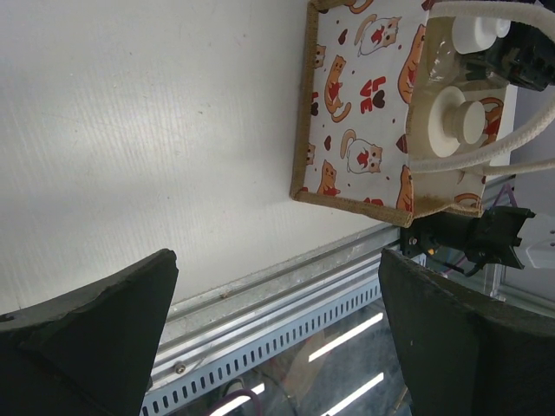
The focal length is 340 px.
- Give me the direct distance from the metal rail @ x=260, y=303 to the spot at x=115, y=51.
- 30.1 centimeters
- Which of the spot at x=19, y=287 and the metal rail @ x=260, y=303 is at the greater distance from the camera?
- the metal rail @ x=260, y=303
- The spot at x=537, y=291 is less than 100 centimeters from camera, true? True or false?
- true
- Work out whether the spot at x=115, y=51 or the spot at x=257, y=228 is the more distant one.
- the spot at x=257, y=228
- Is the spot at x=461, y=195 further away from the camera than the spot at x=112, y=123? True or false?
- true
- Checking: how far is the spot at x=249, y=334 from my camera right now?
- 41.4 centimeters
